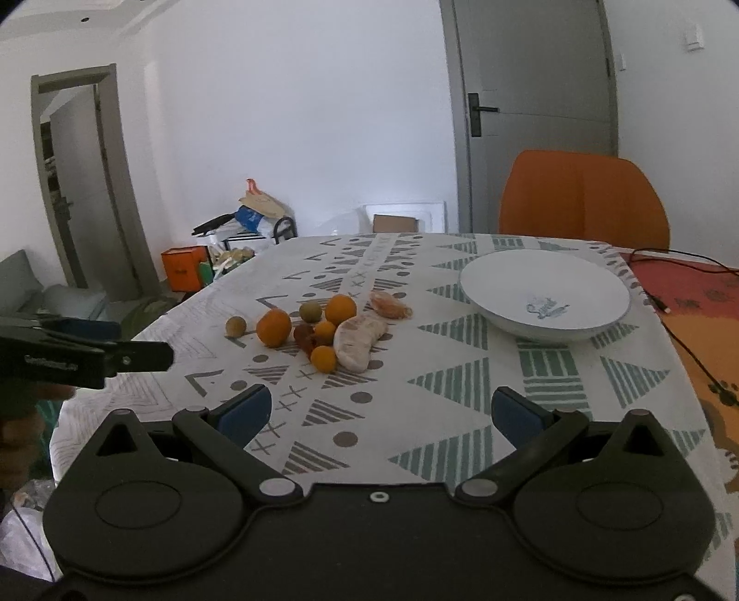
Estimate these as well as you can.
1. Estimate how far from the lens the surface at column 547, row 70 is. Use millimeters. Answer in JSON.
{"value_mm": 1268}
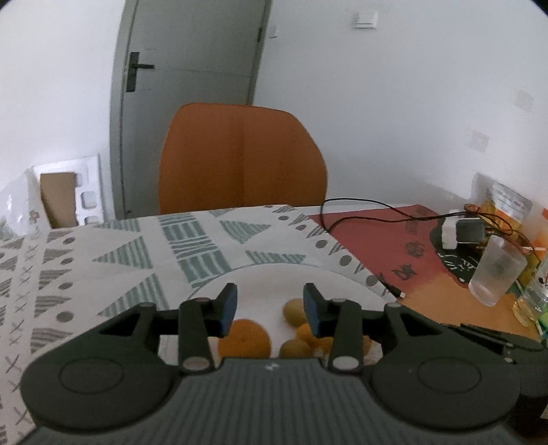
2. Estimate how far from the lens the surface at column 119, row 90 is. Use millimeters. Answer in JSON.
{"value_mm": 1050}
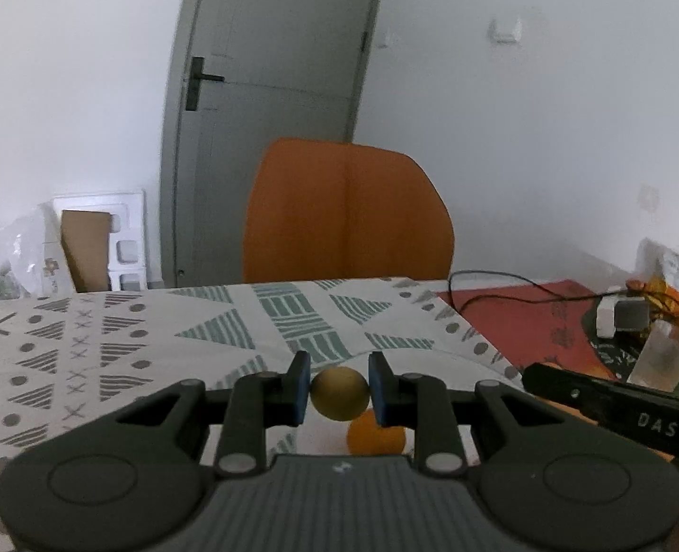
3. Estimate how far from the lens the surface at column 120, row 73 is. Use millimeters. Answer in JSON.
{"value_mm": 1047}
